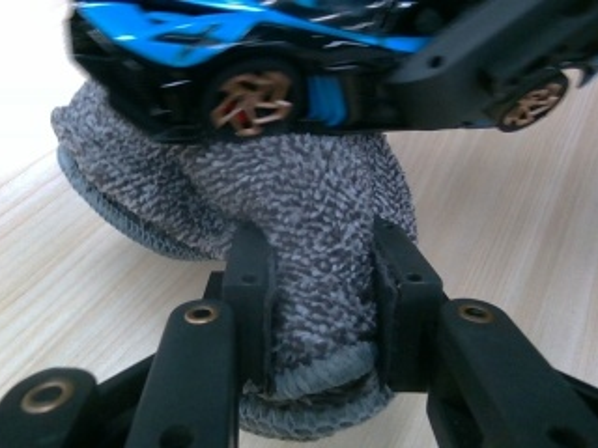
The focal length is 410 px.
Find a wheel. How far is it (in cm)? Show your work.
Position in the image: (253, 103)
Edge pixels: (204, 98), (301, 98)
Size in pixels = 301 - 204 = 97 px
Physical size ≈ 2.1 cm
Depth = focal length × physical size / size in pixels = 410 × 2.1 / 97 = 8.9 cm
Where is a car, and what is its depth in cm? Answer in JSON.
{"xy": [213, 70], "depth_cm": 8.1}
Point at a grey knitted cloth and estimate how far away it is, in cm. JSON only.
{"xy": [307, 185], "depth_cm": 8.6}
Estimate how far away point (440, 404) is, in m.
0.071
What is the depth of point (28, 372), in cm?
15.6
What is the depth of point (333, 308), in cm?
8.2
